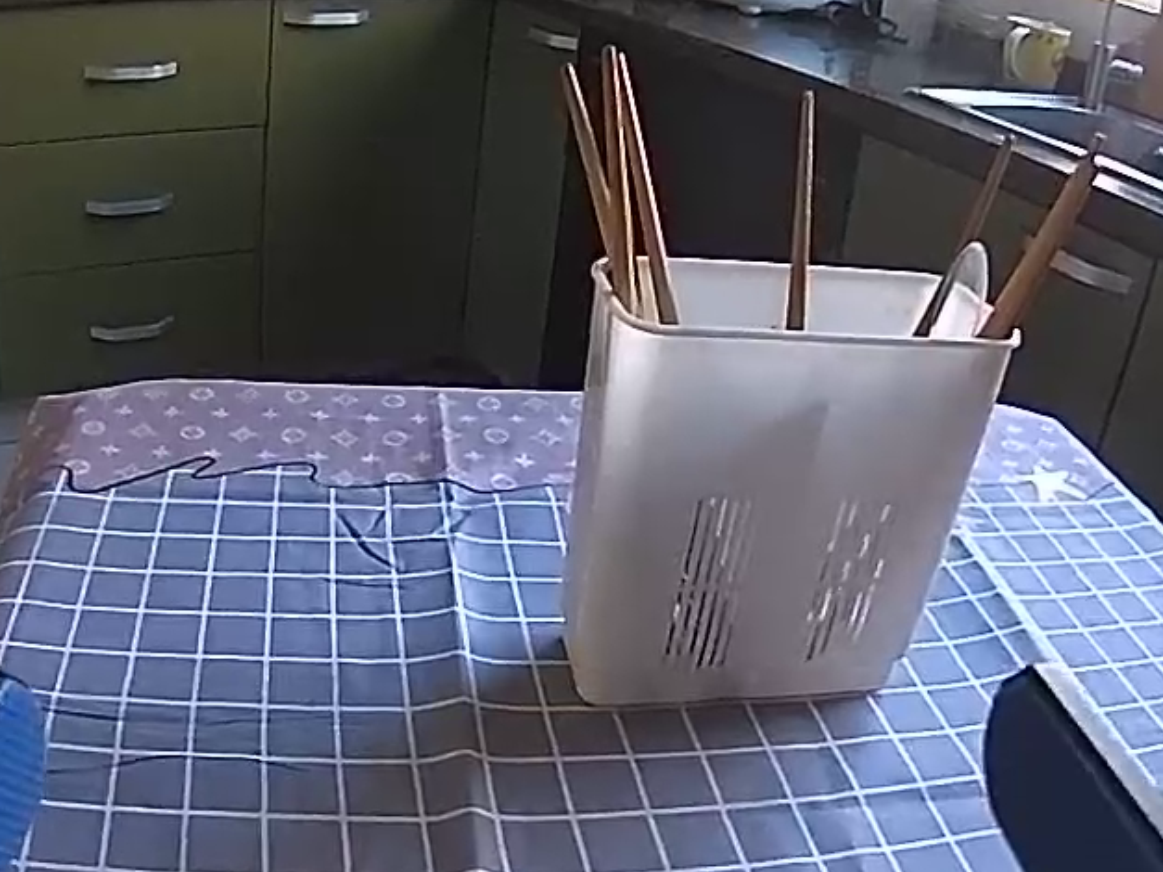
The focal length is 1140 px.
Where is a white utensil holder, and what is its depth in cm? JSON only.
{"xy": [763, 481], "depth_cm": 37.5}
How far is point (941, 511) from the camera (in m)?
0.39
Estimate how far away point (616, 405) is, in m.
0.36
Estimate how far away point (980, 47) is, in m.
1.67
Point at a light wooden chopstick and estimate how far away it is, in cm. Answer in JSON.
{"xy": [1073, 197], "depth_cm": 36.2}
